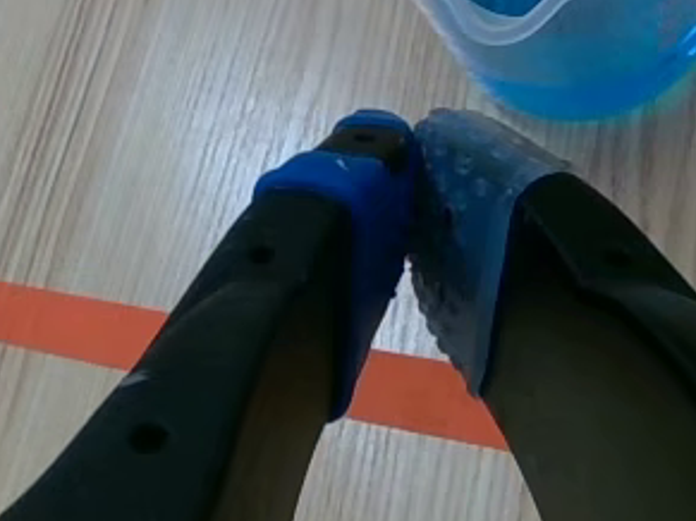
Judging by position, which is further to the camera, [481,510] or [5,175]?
[5,175]

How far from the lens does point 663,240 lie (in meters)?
0.247

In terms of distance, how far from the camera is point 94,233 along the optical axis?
0.309 meters

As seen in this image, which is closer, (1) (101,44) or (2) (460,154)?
(2) (460,154)

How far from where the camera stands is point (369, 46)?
29.5 cm

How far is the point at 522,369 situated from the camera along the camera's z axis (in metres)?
0.102

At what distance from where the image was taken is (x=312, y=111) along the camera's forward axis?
0.295 m

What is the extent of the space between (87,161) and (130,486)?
270mm

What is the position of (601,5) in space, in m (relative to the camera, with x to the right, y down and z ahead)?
(0.051, -0.051, 0.186)

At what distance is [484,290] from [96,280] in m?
0.219

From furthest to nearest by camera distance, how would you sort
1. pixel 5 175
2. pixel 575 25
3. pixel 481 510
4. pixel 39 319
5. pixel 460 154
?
pixel 5 175
pixel 39 319
pixel 481 510
pixel 575 25
pixel 460 154

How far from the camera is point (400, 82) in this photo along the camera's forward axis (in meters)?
0.287

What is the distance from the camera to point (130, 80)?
324 mm

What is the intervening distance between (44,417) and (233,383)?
0.239 meters

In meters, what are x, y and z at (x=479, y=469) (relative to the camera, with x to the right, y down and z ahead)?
(0.033, 0.052, 0.246)

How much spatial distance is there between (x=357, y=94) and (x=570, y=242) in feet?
0.679

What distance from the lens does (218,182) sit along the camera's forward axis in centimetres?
29.9

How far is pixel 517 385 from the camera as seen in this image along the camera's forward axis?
0.104m

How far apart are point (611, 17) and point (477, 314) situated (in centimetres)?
11.1

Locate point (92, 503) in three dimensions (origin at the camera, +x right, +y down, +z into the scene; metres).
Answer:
(-0.017, 0.016, 0.063)

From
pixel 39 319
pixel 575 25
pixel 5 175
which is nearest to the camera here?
pixel 575 25

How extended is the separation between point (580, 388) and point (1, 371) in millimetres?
254

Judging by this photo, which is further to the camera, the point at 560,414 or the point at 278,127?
the point at 278,127
